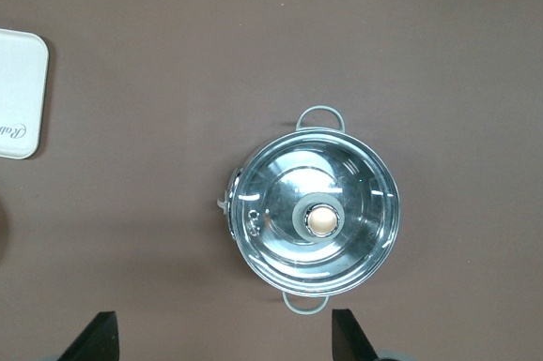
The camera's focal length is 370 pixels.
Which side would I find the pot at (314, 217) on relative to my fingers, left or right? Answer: I'm going with right.
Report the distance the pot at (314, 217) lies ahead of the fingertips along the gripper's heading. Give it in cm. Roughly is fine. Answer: Around 31 centimeters to go.
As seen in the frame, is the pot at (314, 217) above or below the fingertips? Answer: The pot at (314, 217) appears above the fingertips in the frame.
